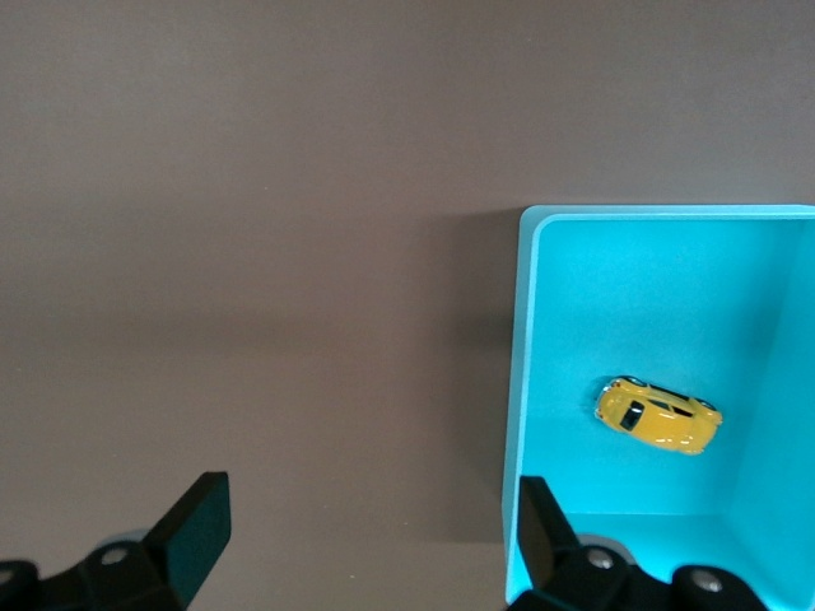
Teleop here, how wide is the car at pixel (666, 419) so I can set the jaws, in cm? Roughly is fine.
5 centimetres
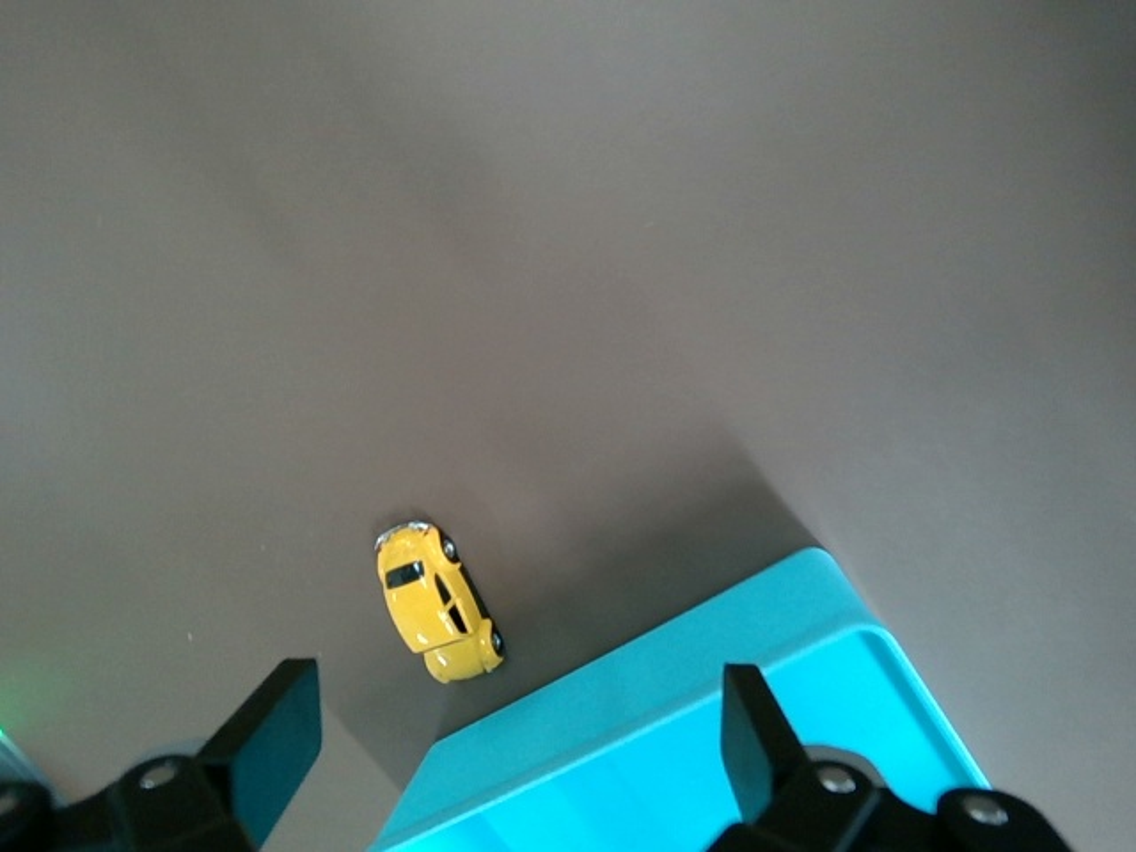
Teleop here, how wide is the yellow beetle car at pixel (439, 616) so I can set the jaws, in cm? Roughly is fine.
5 centimetres
